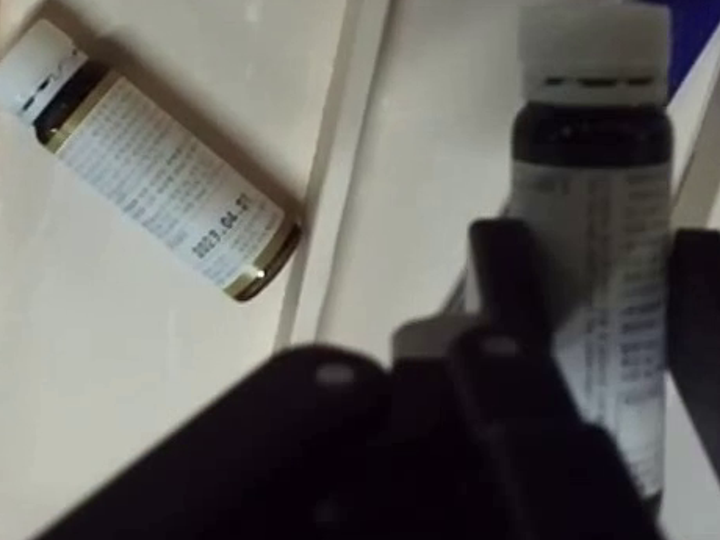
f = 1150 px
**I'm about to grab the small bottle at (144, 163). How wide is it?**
approximately 23 millimeters

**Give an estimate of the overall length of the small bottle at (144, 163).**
approximately 78 millimeters

